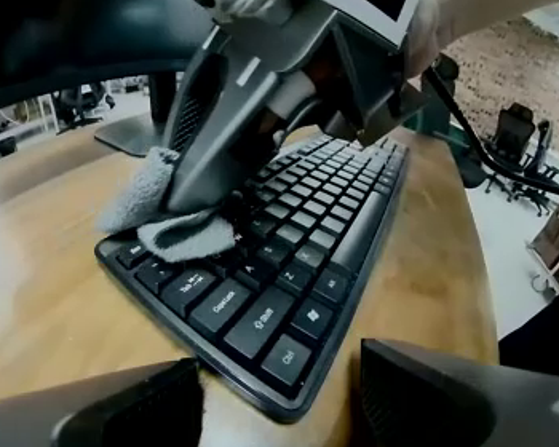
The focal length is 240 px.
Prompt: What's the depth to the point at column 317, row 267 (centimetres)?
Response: 13.6 cm

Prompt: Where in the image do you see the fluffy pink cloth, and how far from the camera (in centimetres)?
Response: I don't see the fluffy pink cloth anywhere in the frame.

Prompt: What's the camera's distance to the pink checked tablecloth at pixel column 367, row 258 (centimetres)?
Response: This image doesn't seem to have a pink checked tablecloth in it.

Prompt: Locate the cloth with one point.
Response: column 162, row 222

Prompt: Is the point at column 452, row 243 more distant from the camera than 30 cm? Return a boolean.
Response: false

